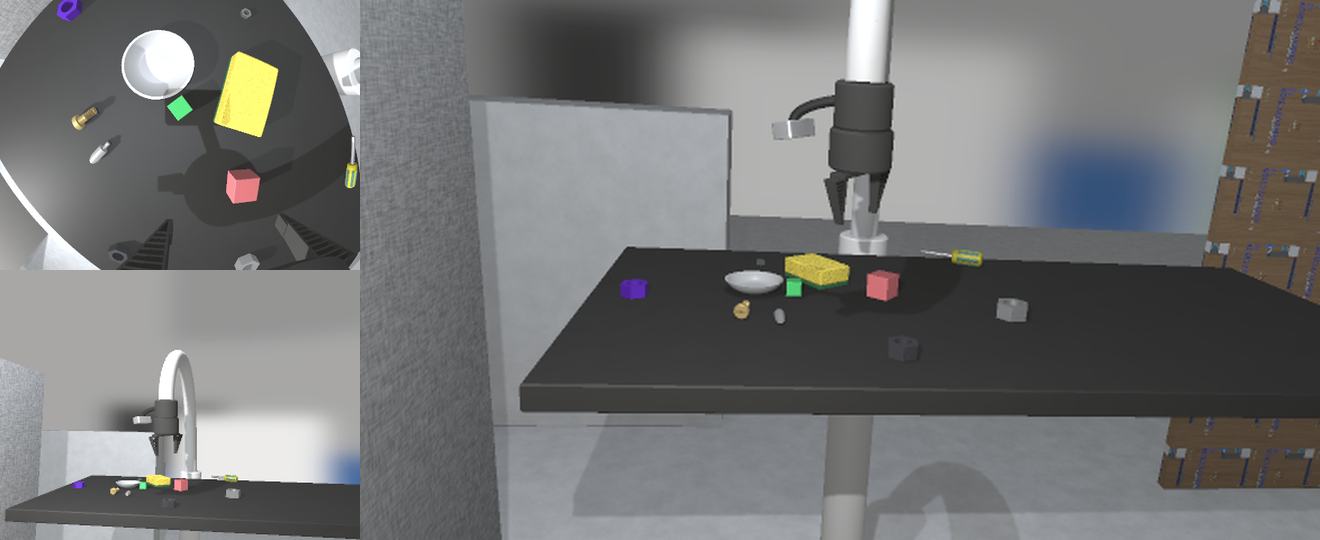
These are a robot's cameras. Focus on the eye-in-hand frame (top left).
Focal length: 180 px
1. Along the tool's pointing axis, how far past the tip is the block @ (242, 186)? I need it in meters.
0.087
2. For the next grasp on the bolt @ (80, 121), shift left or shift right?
left
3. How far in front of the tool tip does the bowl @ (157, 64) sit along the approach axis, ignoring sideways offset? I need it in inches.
4.5
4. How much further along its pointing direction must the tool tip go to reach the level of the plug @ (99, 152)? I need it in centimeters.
9.6
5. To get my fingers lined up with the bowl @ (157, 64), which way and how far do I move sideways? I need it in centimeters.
6.2 to the left
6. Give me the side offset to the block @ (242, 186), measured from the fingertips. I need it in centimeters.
3.9 to the right
